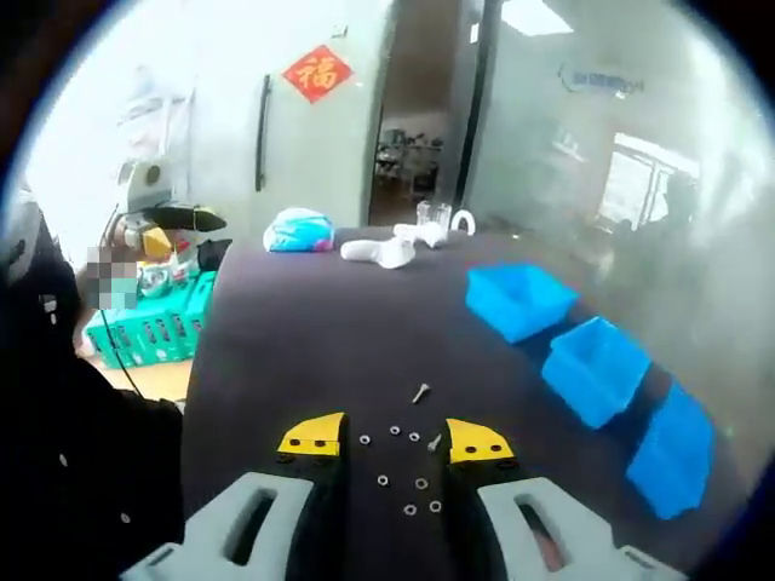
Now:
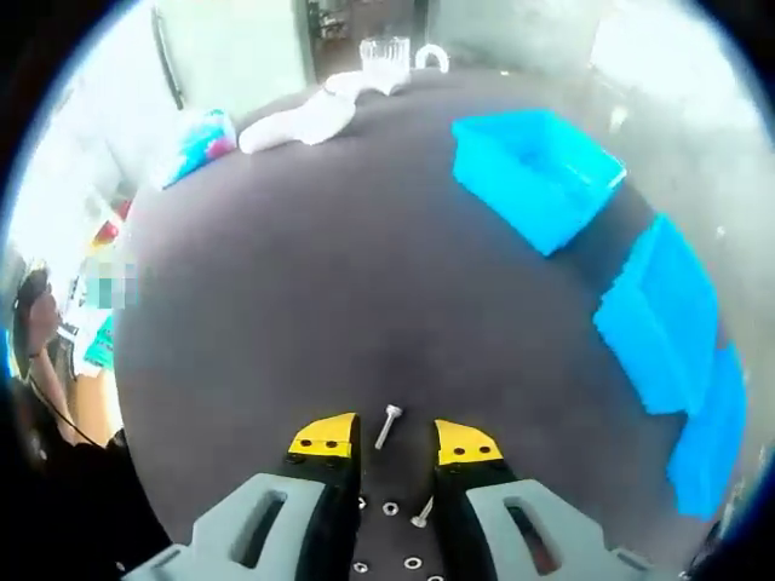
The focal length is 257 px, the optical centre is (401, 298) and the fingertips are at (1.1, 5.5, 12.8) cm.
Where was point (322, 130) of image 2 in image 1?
[393, 261]
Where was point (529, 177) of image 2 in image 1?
[510, 302]
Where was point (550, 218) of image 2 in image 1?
[517, 323]
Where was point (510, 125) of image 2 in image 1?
[502, 273]
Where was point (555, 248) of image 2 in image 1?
[519, 339]
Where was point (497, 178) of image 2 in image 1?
[488, 301]
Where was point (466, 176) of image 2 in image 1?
[473, 302]
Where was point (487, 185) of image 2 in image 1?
[484, 307]
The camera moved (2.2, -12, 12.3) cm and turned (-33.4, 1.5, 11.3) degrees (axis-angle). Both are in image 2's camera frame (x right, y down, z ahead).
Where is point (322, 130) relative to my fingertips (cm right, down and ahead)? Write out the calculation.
Match in image 1: (393, 261)
Lens distortion: too large to triangulate
Estimated depth ~ 22.0 cm
Right of the camera ~ -8.3 cm
Down from the camera ~ -17.8 cm
From the fingertips = (right, down, depth) - fingertips = (-8.3, -17.8, 22.0) - (1.1, 5.5, 12.8) = (-9.4, -23.3, 9.2) cm
Would the fingertips close on that exact spot? no
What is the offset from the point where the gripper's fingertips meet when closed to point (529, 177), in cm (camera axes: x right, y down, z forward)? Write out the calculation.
Match in image 1: (510, 302)
Lens distortion: too large to triangulate
Estimated depth ~ 14.1 cm
Right of the camera ~ 8.5 cm
Down from the camera ~ -8.0 cm
From the fingertips = (right, down, depth) - fingertips = (8.5, -8.0, 14.1) - (1.1, 5.5, 12.8) = (7.4, -13.5, 1.3) cm
Would the fingertips close on that exact spot? no
